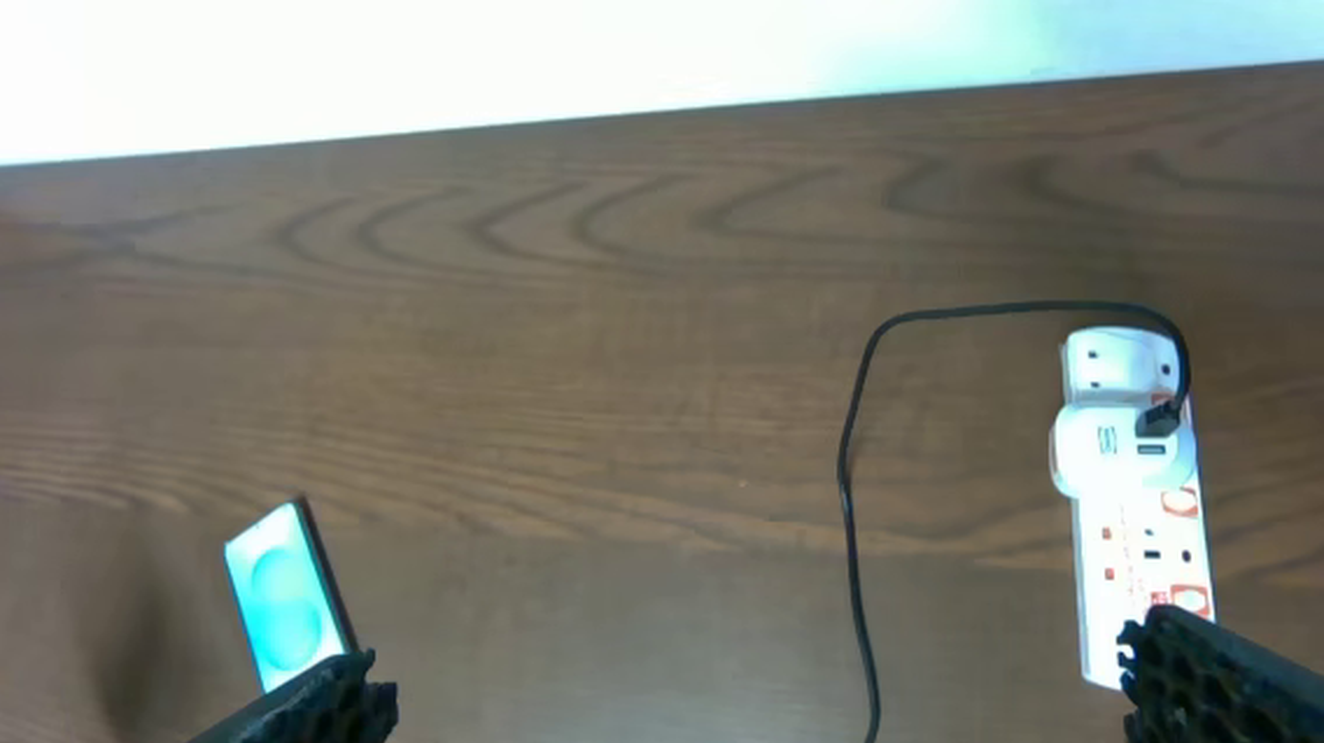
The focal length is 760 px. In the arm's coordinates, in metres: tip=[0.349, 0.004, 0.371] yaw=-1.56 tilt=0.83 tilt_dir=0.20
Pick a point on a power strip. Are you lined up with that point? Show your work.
Power strip: pixel (1129, 499)
Spot straight below the gripper: (862, 710)
Error right in the image ~ 0.155 m
Error up in the image ~ 0.109 m
Image right, in the arm's axes = (cos(yaw), sin(yaw)) = (cos(-1.56), sin(-1.56)) = (0.011, -1.000)
Image up, in the arm's axes = (-sin(yaw), cos(yaw)) = (1.000, 0.011)
Move = error right * image right + error up * image up = 0.155 * (0.011, -1.000) + 0.109 * (1.000, 0.011) = (0.111, -0.154) m
Target = tip + move = (0.349, 0.004) + (0.111, -0.154) = (0.460, -0.150) m
Distance to move = sqrt(0.111**2 + (-0.154)**2) = 0.190 m
Lined up (within 0.02 m)? 0.190 >= 0.02, so no
